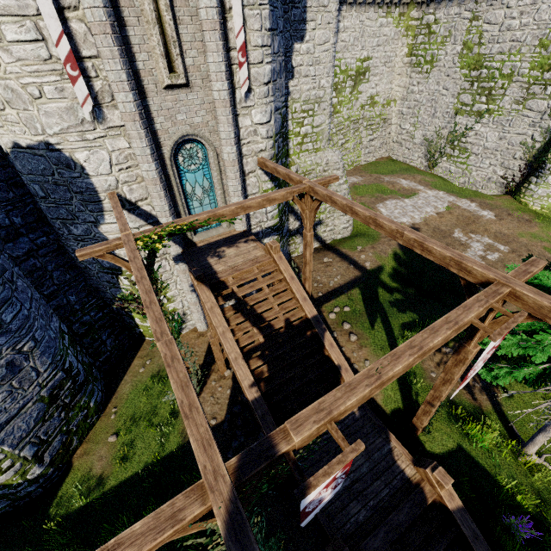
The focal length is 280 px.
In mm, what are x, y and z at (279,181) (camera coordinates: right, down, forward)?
(187, -4550, 13297)

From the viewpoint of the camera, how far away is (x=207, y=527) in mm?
2736

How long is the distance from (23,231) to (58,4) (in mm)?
7565

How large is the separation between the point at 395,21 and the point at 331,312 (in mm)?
27151

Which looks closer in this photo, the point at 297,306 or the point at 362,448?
the point at 362,448

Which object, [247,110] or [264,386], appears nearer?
[264,386]

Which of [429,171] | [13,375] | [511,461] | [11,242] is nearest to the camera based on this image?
[13,375]

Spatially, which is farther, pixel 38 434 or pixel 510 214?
pixel 510 214

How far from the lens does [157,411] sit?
37.5 feet

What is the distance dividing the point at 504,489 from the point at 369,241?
547 inches

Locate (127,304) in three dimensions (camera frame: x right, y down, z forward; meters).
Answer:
(-4.11, 0.80, 7.66)

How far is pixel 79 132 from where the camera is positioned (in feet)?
26.7

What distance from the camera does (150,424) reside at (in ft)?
36.3

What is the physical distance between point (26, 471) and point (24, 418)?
1.87 metres

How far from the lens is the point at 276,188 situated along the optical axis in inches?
511

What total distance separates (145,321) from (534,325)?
1436cm

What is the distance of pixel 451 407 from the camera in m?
9.78

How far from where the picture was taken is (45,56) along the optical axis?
23.0 feet

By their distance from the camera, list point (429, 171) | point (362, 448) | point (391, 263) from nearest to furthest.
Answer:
point (362, 448)
point (391, 263)
point (429, 171)

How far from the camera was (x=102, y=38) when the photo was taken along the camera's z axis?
700 centimetres

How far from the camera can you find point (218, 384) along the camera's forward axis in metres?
12.2

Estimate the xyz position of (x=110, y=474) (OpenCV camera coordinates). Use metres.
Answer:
(-5.85, 7.08, 9.78)

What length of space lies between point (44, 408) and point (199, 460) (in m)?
9.26
